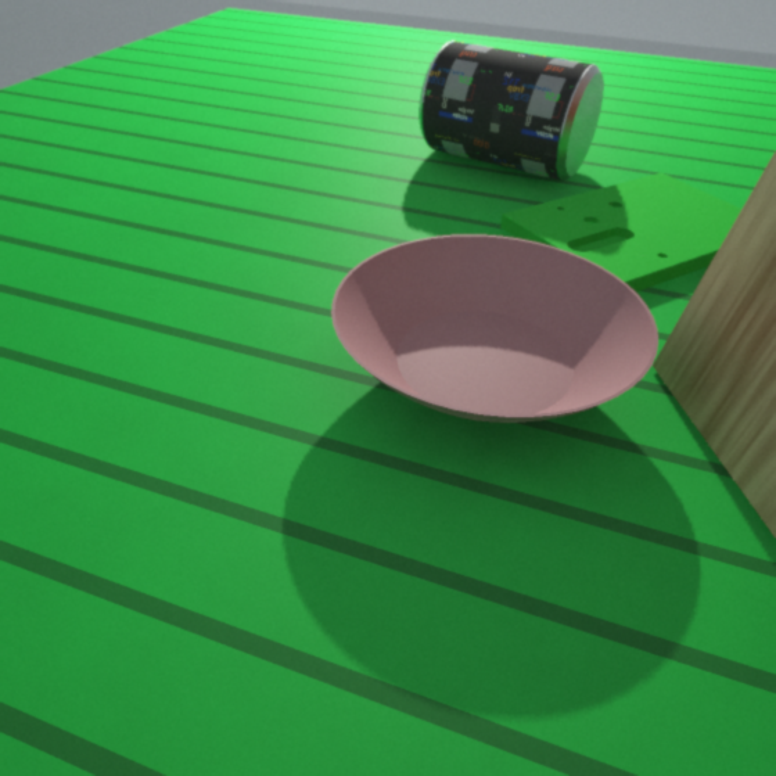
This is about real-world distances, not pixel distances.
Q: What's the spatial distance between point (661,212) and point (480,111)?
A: 14 cm
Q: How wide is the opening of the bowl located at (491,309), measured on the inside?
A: 13 cm
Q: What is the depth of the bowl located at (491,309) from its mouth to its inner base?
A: 3 cm
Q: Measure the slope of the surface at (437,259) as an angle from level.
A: 47 degrees
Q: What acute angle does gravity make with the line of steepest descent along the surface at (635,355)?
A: 42 degrees
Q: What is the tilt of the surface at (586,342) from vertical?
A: 49 degrees
